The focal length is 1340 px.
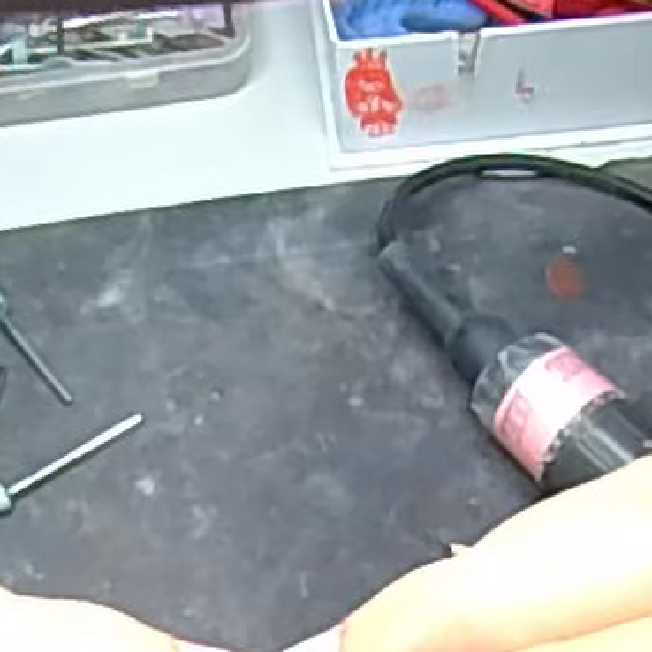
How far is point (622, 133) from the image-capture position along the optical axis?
40.0 centimetres

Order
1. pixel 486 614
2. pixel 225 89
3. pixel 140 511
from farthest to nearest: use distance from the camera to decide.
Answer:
pixel 225 89 > pixel 140 511 > pixel 486 614

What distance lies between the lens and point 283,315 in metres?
0.359

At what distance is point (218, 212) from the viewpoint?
384 mm

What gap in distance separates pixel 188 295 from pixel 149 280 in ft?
0.041

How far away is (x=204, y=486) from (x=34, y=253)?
0.094 meters

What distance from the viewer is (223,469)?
12.89 inches

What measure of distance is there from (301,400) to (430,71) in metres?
0.104

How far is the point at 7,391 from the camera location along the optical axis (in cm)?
34.7

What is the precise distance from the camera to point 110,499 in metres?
0.324

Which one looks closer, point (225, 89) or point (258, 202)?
point (258, 202)

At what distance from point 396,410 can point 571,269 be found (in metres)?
0.068

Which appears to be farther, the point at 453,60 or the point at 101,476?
the point at 453,60

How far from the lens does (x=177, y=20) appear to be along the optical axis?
0.438 meters

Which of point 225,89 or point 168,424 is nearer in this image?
point 168,424

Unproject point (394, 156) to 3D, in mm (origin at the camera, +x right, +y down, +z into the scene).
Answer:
(21, -51, 396)

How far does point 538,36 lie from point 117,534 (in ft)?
0.588

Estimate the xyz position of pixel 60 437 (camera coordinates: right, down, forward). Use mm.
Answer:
(-65, 27, 336)

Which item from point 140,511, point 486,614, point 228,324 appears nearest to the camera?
point 486,614

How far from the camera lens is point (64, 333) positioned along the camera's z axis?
35.8cm

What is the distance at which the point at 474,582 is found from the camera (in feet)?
0.458

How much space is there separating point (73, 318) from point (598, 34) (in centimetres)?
16.8

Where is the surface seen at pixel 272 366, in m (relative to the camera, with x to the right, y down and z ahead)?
(-0.014, 0.010, 0.348)
